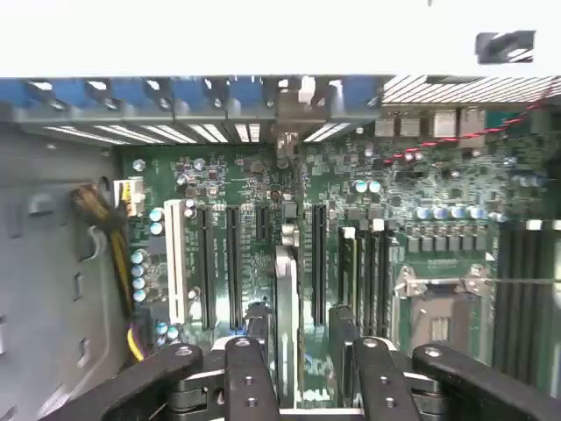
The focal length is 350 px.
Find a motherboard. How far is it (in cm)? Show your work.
Position in the image: (390, 219)
Edges: (133, 287), (499, 248)
Size in the image = sqrt((499 - 133)**2 + (287 - 248)**2) = 368 px
Real size ~ 27.4 cm
Distance from the camera = focal length * real size / size in the image = 350 * 27.4 / 368 = 26.1 cm
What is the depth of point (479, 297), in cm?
26.5
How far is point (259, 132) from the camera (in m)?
0.179
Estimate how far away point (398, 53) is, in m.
0.096
